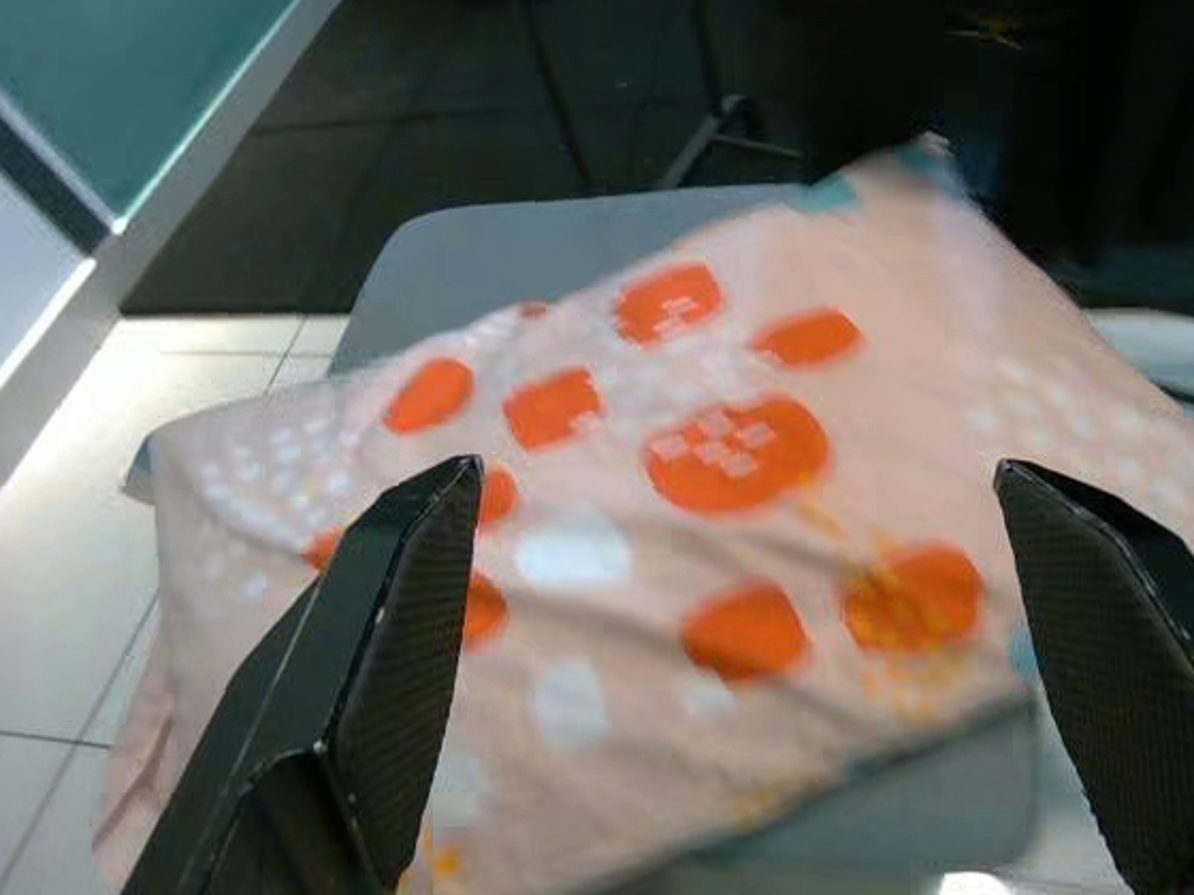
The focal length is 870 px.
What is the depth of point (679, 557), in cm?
40.9
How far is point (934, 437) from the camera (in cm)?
41.8
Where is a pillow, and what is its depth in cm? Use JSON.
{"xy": [745, 591], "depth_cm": 39.9}
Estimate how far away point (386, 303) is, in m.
0.80
